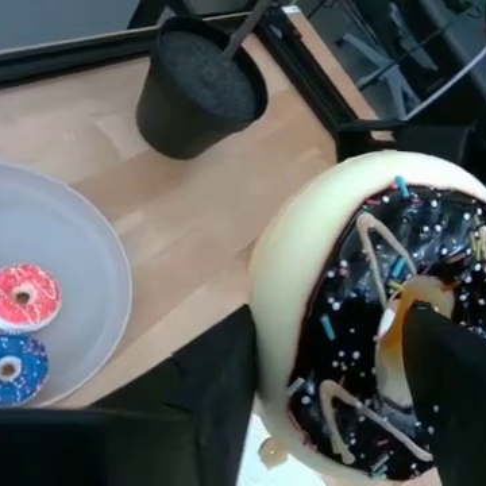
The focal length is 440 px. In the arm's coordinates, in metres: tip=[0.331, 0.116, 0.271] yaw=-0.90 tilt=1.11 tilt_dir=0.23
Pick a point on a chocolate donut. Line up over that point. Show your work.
Chocolate donut: pixel (388, 311)
Going straight down, the gripper lands at: (28, 457)
Gap right in the image ≈ 0.004 m
Gap up in the image ≈ -0.002 m
Image right, in the arm's axes = (cos(yaw), sin(yaw)) = (cos(-0.90), sin(-0.90)) = (0.622, -0.783)
Image up, in the arm's axes = (-sin(yaw), cos(yaw)) = (0.783, 0.622)
Move = gap right × image right + gap up × image up = 0.004 × (0.622, -0.783) + (-0.002) × (0.783, 0.622) = (0.001, -0.004) m
New position = tip + move = (0.331, 0.116) + (0.001, -0.004) = (0.332, 0.112) m
Length of the move = √(0.001² + (-0.004)²) = 0.004 m
Already lined up (within 0.02 m)? 0.004 < 0.02, so yes
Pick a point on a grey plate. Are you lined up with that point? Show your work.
Grey plate: pixel (103, 292)
Going straight down, the gripper lands at: (28, 457)
Gap right in the image ≈ 0.017 m
Gap up in the image ≈ 0.123 m
Image right, in the arm's axes = (cos(yaw), sin(yaw)) = (cos(-0.90), sin(-0.90)) = (0.622, -0.783)
Image up, in the arm's axes = (-sin(yaw), cos(yaw)) = (0.783, 0.622)
Move = gap right × image right + gap up × image up = 0.017 × (0.622, -0.783) + 0.123 × (0.783, 0.622) = (0.107, 0.063) m
New position = tip + move = (0.331, 0.116) + (0.107, 0.063) = (0.438, 0.179) m
Length of the move = √(0.107² + 0.063²) = 0.124 m
Lined up (within 0.02 m)? 0.124 ≥ 0.02, so no
